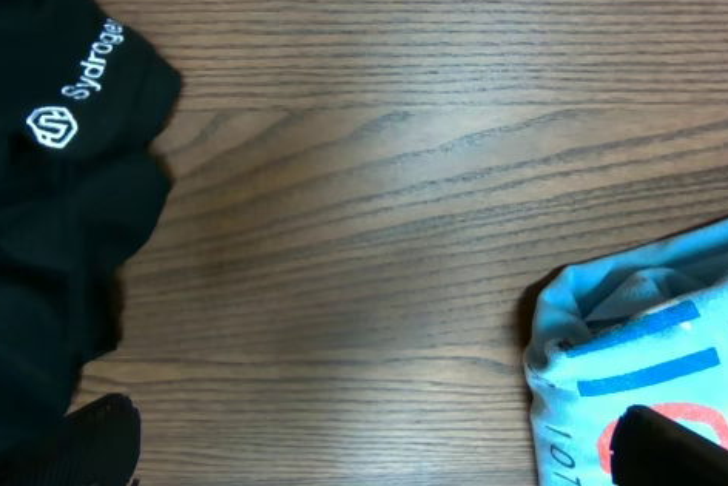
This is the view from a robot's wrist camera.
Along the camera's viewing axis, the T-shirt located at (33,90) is 19.0 centimetres out.
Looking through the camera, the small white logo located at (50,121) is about 19.2 centimetres away.
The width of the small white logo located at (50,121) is 1.7 centimetres.
